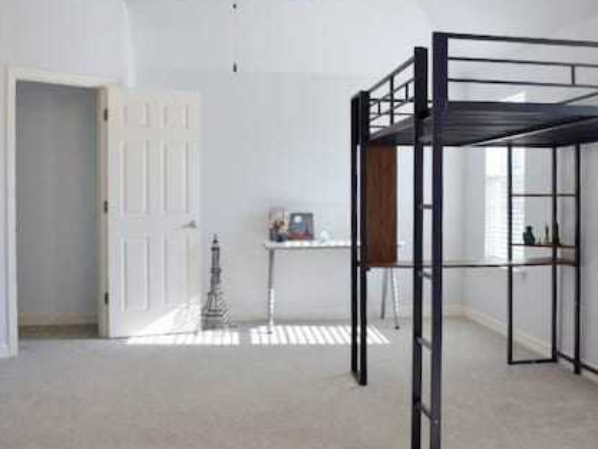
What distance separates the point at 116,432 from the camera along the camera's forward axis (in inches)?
141

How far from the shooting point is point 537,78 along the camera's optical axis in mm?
5094

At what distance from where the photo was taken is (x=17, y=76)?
526cm

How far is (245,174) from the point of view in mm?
6489

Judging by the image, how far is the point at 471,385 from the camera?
14.0 ft

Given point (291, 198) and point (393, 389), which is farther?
point (291, 198)

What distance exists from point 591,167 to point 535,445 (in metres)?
2.01

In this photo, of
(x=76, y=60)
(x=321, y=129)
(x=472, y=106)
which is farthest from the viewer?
(x=321, y=129)

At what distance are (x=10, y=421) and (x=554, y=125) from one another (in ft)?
11.1

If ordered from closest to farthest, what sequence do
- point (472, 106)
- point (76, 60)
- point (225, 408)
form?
point (472, 106) < point (225, 408) < point (76, 60)

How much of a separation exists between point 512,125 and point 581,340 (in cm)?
197

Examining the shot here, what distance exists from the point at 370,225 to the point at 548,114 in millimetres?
1873

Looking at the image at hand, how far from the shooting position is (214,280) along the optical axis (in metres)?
6.23

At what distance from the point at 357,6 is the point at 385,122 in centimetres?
117

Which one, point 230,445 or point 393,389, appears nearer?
point 230,445

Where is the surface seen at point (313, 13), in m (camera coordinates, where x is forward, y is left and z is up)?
(5.91, -0.13, 1.94)

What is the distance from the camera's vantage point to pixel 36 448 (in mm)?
3386

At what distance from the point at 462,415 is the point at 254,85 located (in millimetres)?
3955

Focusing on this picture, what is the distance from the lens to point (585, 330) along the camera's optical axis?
440 centimetres

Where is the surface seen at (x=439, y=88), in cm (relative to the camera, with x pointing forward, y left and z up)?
(271, -60, 58)

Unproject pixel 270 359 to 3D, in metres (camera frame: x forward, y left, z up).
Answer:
(5.01, 0.21, -1.02)

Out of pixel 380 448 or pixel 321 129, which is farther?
pixel 321 129

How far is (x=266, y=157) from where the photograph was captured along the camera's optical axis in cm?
650
